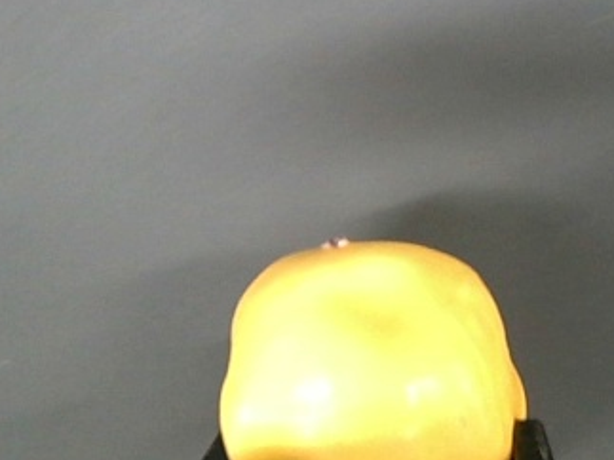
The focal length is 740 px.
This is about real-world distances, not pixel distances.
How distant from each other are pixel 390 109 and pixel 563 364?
0.320ft

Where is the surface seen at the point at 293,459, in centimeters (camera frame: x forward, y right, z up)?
(12.8, -0.2, -3.9)

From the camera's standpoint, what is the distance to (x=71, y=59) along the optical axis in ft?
0.694

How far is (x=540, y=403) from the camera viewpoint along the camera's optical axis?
23.0 centimetres

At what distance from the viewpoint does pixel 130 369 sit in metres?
0.238

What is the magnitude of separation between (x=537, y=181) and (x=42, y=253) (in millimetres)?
146

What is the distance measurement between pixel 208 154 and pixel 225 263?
0.033m

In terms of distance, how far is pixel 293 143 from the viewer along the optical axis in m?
0.212

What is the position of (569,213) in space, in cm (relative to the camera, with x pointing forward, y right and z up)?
(21.0, 7.8, 0.5)

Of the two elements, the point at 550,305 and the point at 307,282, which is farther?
the point at 550,305

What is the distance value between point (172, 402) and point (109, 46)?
10.9cm

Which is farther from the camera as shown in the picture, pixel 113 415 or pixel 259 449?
pixel 113 415

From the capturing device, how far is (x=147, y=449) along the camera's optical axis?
0.809 feet

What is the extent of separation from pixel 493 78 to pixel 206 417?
0.137 m

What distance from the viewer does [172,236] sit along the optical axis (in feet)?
0.736

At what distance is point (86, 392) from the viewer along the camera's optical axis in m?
0.242

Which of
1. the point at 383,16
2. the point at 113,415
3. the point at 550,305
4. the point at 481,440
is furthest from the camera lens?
the point at 113,415

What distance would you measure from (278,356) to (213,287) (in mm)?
99

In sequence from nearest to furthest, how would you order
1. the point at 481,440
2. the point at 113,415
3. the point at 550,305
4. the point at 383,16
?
the point at 481,440 < the point at 383,16 < the point at 550,305 < the point at 113,415

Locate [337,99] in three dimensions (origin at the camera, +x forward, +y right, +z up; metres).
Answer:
(0.207, 0.009, 0.037)

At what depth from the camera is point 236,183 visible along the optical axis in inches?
8.56

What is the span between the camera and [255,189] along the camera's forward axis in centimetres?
21.7

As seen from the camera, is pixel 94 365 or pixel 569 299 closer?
pixel 569 299
